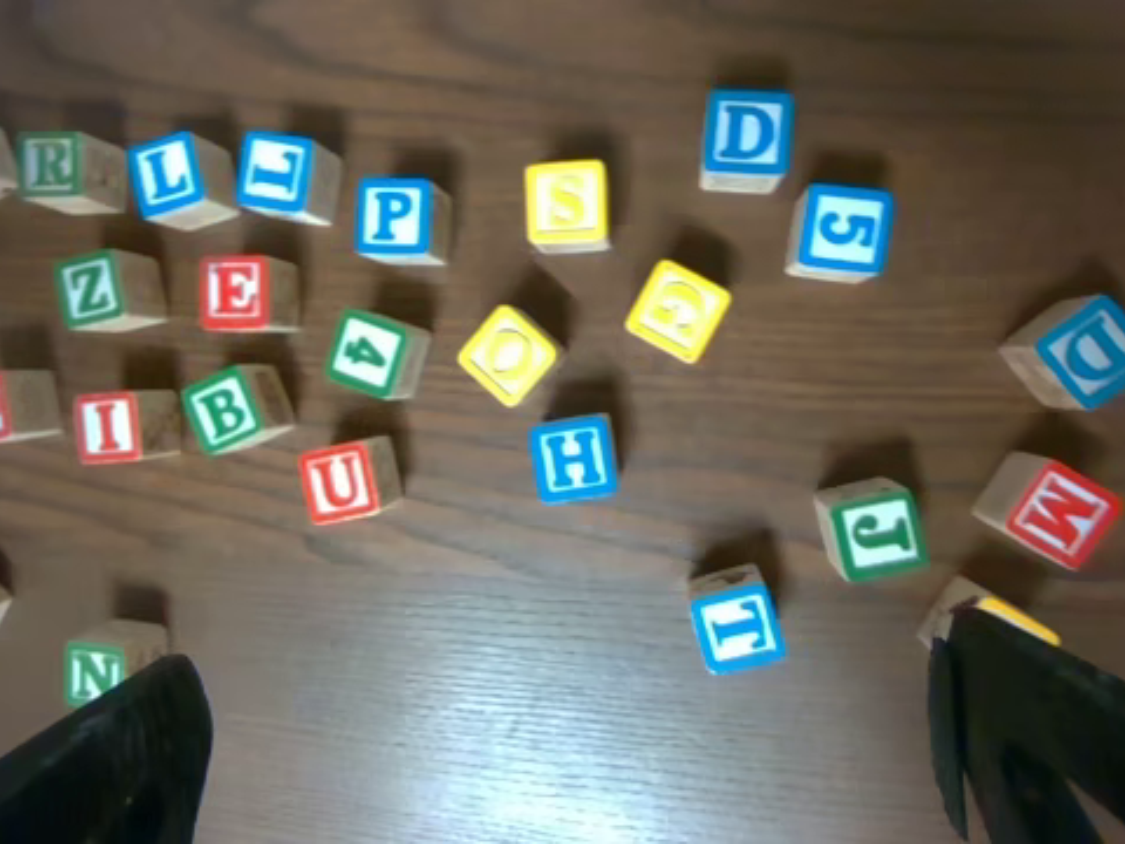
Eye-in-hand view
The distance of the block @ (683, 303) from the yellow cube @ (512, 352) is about 6.8 centimeters.
